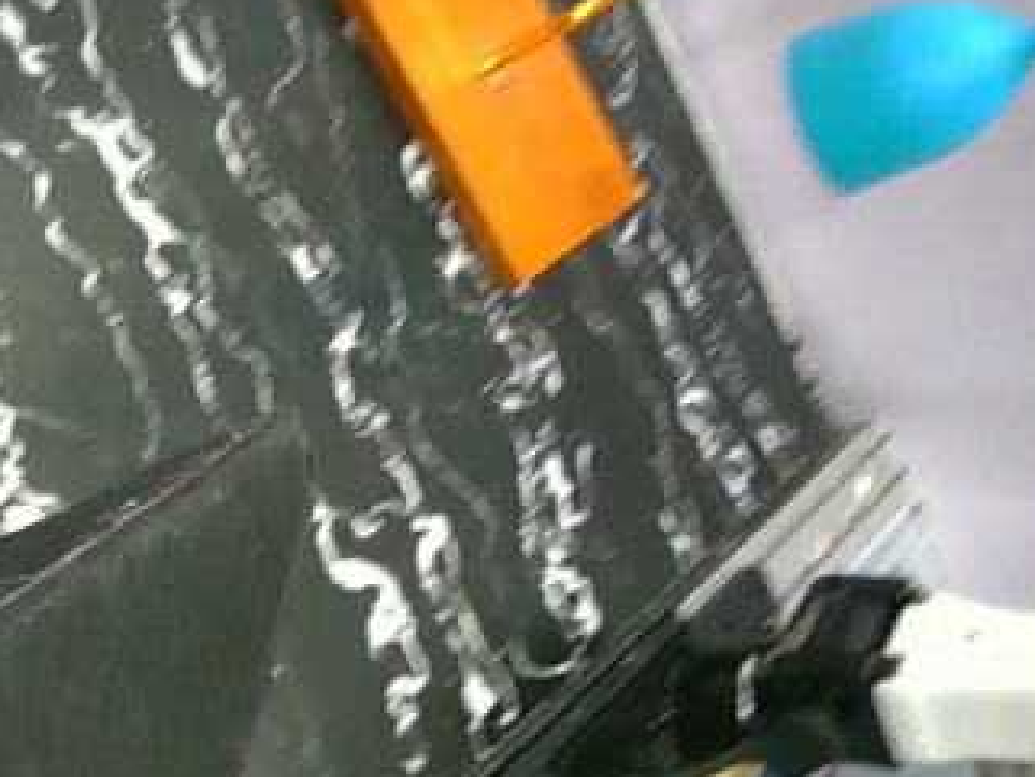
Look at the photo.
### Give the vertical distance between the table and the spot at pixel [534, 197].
About 2.1 centimeters.

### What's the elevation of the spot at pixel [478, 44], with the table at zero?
About 2.2 centimeters.

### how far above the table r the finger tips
About 37.4 centimeters.

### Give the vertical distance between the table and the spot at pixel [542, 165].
About 2.1 centimeters.

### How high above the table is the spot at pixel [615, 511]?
About 0.0 centimeters.

